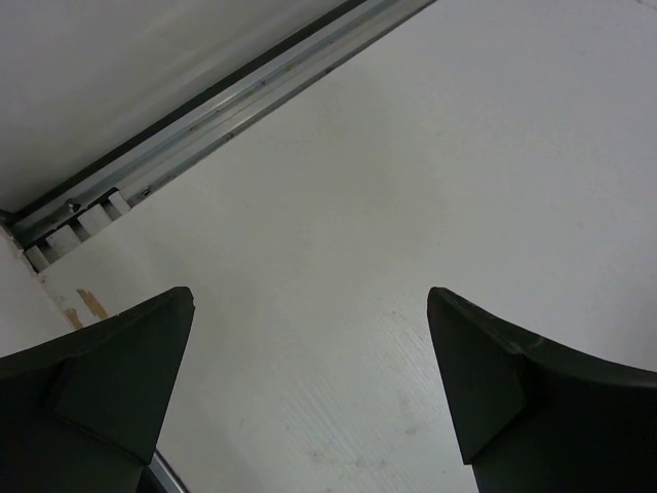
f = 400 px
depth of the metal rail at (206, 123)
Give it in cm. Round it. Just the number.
35

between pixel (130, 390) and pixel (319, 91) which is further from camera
pixel (319, 91)

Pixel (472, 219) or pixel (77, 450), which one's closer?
pixel (77, 450)

